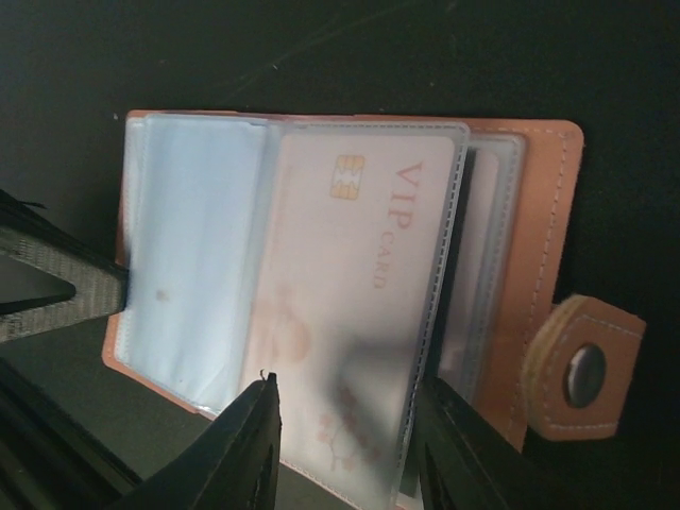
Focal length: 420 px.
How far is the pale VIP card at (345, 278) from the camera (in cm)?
11.4
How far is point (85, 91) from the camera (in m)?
0.196
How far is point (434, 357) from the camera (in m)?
0.099
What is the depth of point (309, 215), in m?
0.118
